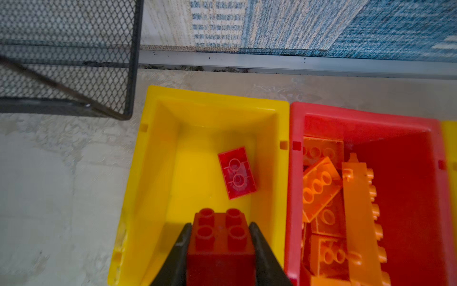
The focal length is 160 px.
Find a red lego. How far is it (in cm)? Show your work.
Pixel: (221, 252)
Opposite edges: (188, 247), (253, 247)
Span in the image = 253 - 188 = 65 px
Physical span: about 2.9 cm
Depth = focal length * physical span / span in the image = 160 * 2.9 / 65 = 7.1 cm
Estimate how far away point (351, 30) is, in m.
0.206
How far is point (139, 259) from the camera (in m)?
0.134
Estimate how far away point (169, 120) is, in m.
0.160
